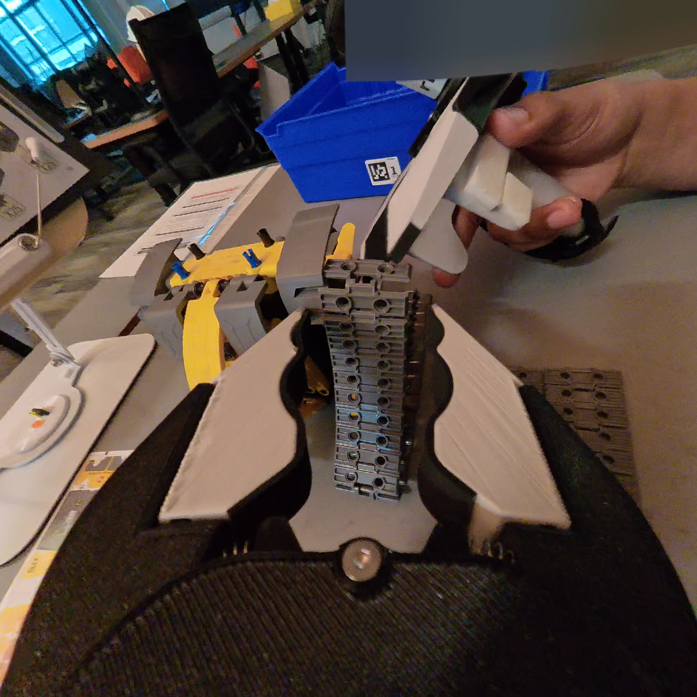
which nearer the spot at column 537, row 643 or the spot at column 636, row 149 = The spot at column 537, row 643
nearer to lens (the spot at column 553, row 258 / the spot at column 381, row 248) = The spot at column 381, row 248
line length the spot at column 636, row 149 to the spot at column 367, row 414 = 23.2 cm
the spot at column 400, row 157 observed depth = 36.0 cm
